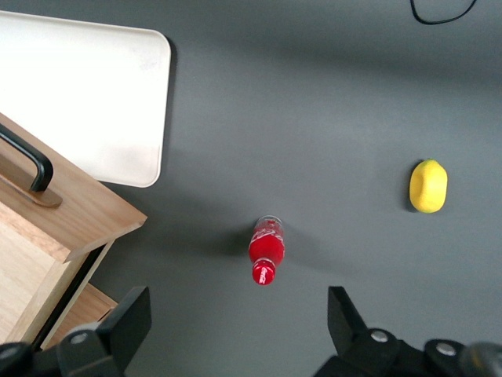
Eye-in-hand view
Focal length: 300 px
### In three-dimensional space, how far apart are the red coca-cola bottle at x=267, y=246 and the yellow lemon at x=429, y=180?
The distance is about 27.4 cm.

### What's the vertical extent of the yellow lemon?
It stands 5.0 cm high.

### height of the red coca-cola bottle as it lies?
Its top is 18.8 cm up.

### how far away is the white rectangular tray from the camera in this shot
Close to 53.3 cm.

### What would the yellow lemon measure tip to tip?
That's around 8.4 cm.

